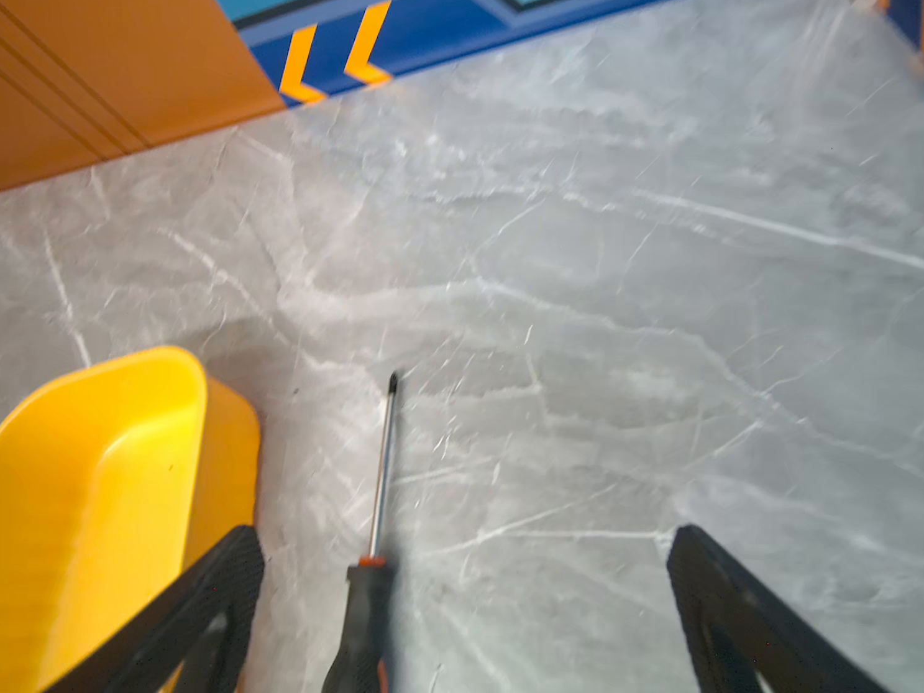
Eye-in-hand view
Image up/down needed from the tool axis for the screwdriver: Down
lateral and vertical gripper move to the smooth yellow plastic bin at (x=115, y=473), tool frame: Left by 10.1 inches, down by 5.8 inches
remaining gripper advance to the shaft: 6.5 inches
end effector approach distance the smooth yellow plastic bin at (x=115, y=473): 6.3 inches
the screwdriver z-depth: 7.7 inches
